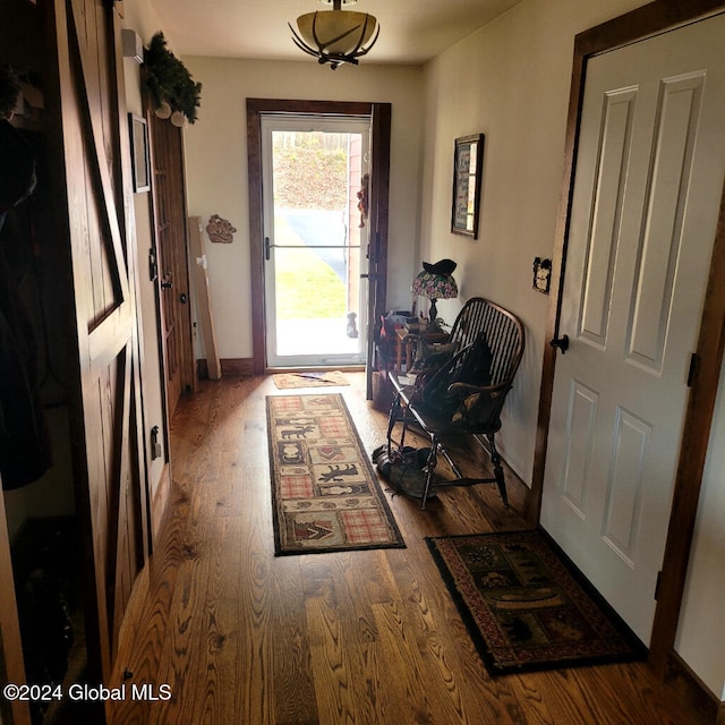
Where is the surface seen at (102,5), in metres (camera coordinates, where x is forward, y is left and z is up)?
(2.01, 0.82, 1.12)

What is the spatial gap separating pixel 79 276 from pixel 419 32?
2916mm

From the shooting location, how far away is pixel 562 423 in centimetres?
267

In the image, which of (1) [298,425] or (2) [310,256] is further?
(2) [310,256]

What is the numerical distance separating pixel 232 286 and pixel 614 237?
3353mm

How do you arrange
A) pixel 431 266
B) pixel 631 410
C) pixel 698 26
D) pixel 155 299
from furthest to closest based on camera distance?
pixel 431 266, pixel 155 299, pixel 631 410, pixel 698 26

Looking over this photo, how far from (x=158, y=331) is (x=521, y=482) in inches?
75.6

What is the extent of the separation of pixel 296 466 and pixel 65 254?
7.25 ft

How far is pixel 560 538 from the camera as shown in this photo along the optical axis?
272cm

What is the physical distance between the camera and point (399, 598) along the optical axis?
7.96 feet

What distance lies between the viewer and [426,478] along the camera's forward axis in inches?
127

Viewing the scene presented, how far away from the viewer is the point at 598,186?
2.36 metres

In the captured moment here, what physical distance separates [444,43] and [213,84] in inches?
66.7

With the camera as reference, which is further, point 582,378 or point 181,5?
point 181,5

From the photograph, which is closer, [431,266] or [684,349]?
[684,349]

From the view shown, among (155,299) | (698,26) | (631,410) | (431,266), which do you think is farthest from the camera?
(431,266)

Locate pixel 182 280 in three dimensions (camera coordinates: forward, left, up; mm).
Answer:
(4531, 1268, 580)

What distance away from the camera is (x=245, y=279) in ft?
16.5

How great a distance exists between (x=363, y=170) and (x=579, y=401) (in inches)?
119

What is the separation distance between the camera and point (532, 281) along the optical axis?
2.96 metres

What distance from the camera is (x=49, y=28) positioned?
1444 millimetres

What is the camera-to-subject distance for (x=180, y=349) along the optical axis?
4.57m

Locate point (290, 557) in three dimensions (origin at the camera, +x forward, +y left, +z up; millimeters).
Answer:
(2676, 300, -815)
